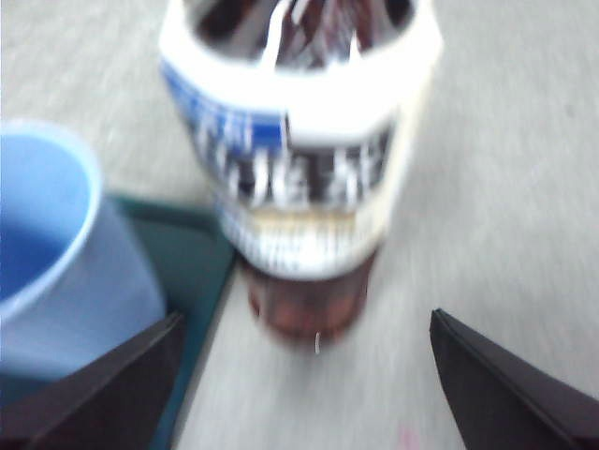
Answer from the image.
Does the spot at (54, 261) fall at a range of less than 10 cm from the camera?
no
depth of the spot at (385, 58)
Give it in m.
0.08 m
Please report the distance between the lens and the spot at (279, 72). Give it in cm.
8 cm
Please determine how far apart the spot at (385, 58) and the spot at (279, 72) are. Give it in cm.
2 cm
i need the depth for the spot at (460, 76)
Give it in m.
0.32 m
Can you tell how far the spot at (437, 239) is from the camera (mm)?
249 mm
